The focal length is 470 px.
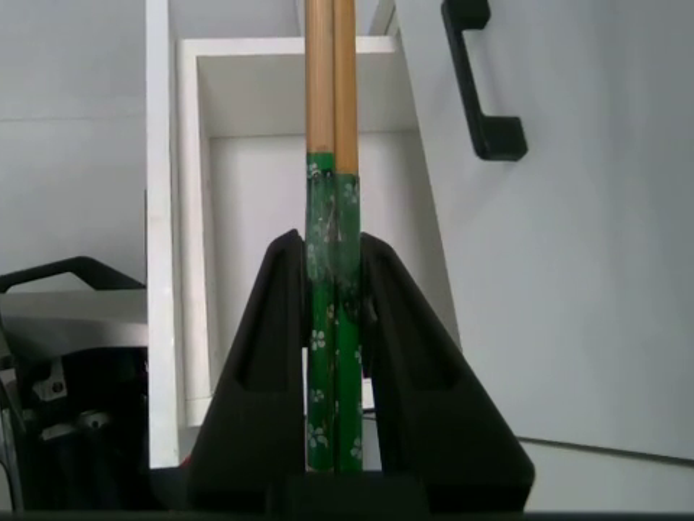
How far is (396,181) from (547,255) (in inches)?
10.79

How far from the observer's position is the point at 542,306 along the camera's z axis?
22.5cm

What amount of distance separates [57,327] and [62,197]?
0.339 meters

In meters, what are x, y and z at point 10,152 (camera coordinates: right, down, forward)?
(-0.599, -0.193, 0.778)

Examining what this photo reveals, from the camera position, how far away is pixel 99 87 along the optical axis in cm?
82.5

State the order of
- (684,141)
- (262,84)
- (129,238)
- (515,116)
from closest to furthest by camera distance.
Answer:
1. (684,141)
2. (515,116)
3. (262,84)
4. (129,238)

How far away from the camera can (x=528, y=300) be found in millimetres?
234

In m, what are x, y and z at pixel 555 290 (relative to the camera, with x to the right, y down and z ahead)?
(0.090, 0.013, 0.216)

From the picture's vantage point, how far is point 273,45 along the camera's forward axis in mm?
403

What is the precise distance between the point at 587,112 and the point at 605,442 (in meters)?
0.129

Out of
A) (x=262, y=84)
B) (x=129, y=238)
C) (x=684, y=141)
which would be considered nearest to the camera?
(x=684, y=141)

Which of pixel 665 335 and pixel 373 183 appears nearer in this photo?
pixel 665 335

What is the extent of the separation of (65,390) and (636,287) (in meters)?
0.594

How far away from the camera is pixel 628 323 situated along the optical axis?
18.2cm

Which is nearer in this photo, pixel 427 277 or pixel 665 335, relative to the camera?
pixel 665 335

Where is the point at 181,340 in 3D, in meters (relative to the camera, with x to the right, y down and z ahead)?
(-0.111, 0.054, 0.306)

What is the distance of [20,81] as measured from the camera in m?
0.816

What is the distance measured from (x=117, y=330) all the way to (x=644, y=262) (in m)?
0.531

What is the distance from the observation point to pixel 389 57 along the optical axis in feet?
1.401

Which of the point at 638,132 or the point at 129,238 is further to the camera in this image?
the point at 129,238

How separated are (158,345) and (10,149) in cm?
73.5

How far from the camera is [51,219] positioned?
0.754 m

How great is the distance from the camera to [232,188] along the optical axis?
49.0cm
